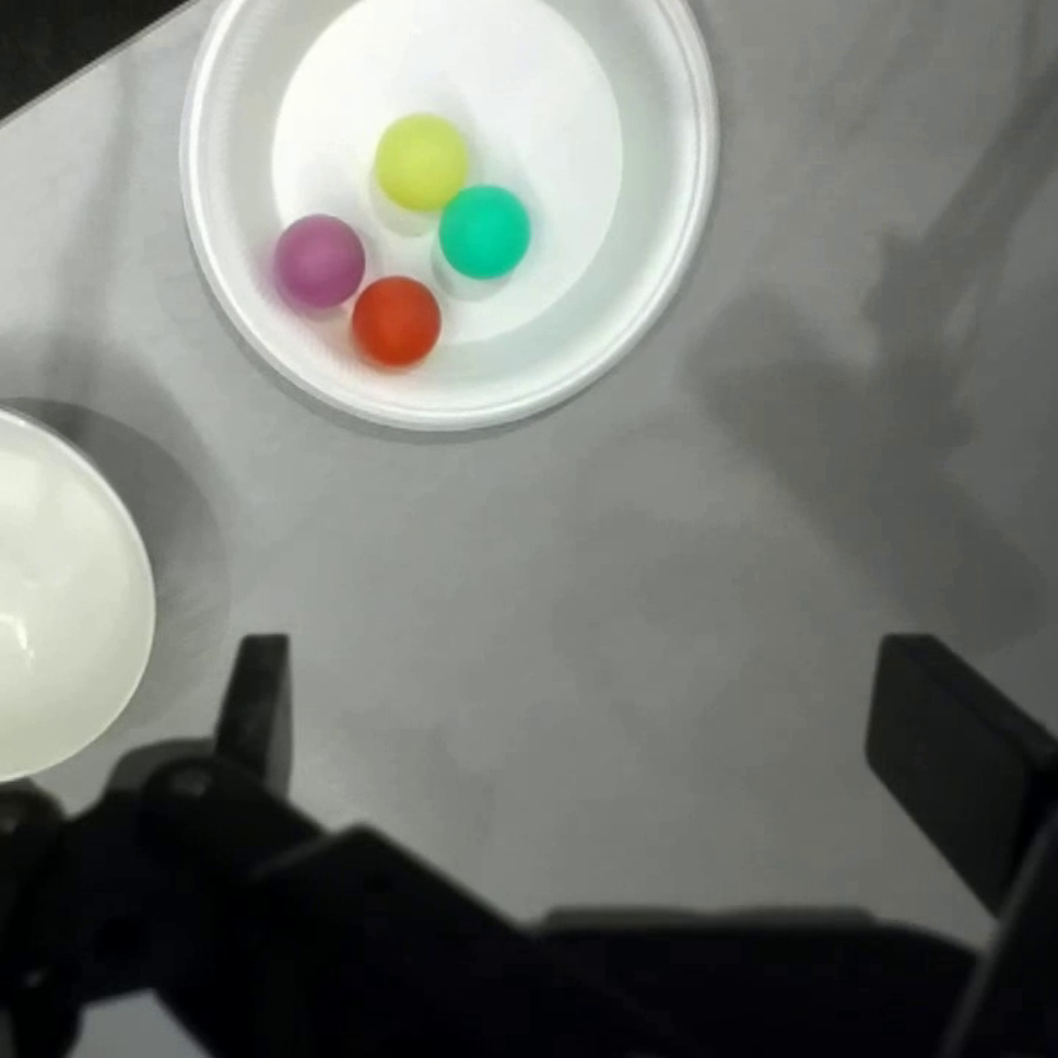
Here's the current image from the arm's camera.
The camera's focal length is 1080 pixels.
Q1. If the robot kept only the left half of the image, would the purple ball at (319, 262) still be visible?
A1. yes

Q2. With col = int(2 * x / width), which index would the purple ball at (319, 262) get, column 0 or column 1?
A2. column 0

